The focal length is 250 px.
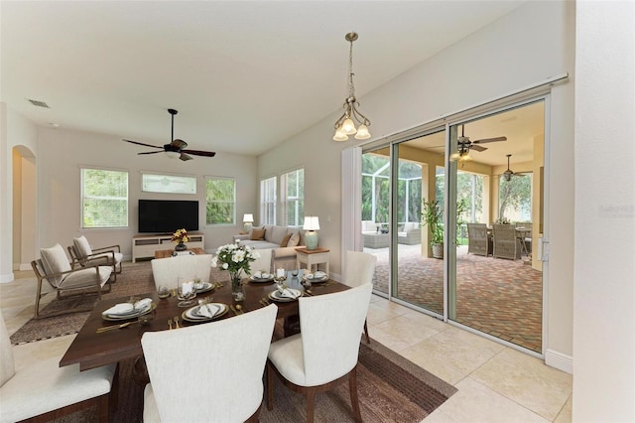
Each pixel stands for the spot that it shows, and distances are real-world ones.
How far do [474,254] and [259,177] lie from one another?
674 centimetres

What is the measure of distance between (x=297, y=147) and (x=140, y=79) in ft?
10.7

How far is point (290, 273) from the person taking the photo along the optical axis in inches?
98.7

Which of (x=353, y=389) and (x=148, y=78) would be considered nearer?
(x=353, y=389)

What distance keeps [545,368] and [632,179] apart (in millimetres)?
1791

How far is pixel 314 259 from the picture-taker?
452 centimetres

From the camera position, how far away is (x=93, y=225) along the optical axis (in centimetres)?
636

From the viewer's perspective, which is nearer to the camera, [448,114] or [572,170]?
[572,170]

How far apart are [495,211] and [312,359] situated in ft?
9.88

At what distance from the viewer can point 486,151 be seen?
9.50 ft

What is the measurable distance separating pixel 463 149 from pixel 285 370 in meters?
3.06

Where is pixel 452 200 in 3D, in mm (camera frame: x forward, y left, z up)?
(2998, -1641, 138)

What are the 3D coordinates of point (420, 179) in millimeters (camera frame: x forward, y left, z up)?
(4004, -1662, 522)

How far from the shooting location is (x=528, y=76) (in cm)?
222

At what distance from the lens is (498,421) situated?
1.57 metres

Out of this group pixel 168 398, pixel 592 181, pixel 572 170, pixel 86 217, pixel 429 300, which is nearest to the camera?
pixel 168 398

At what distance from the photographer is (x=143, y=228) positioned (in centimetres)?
678

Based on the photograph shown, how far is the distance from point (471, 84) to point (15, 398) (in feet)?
13.3

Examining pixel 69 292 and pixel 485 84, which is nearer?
pixel 485 84

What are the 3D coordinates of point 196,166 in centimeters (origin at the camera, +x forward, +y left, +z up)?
(761, 371, 139)

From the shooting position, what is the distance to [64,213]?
5.99 metres

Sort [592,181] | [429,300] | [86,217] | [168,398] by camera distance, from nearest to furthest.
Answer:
[168,398] → [592,181] → [429,300] → [86,217]

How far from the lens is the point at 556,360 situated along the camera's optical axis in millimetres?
2080
